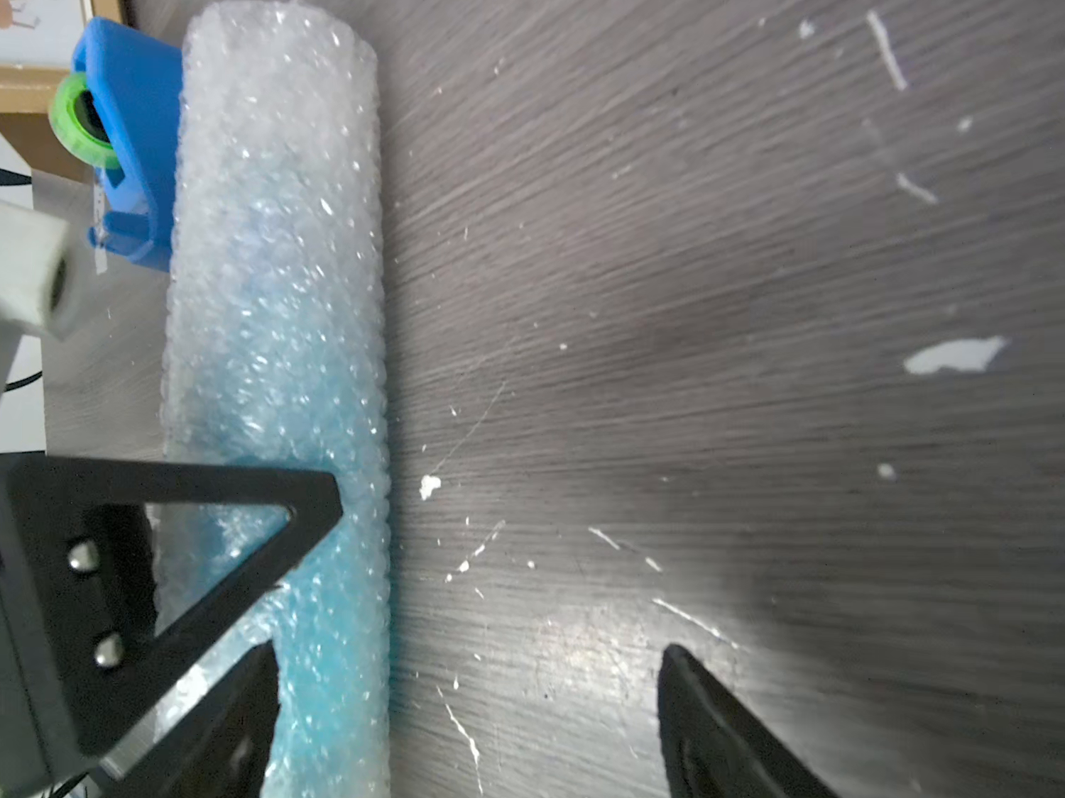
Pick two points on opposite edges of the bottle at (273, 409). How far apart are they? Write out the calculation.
Actual span ≈ 7.4 cm
Edges: (161, 413), (386, 406)
Span in pixels = √((386 - 161)² + (413 - 406)²) = 225 px
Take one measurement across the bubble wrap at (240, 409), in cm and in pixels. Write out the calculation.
Actual span ≈ 7.3 cm
Edges: (162, 409), (384, 409)
Span in pixels = 384 - 162 = 222 px
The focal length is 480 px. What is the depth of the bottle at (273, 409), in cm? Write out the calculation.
Depth = focal length · actual span / span in pixels = 480 · 7.4 / 225 = 15.8 cm
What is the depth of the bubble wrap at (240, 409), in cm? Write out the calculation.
Depth = focal length · actual span / span in pixels = 480 · 7.3 / 222 = 15.8 cm
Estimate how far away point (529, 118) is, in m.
0.140
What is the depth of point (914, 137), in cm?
8.9
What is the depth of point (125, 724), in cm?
11.3
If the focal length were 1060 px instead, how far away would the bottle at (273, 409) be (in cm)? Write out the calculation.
Depth = focal length · actual span / span in pixels = 1060 · 7.4 / 225 = 34.9 cm
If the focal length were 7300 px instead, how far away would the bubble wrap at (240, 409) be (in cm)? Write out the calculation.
Depth = focal length · actual span / span in pixels = 7300 · 7.3 / 222 = 240.0 cm
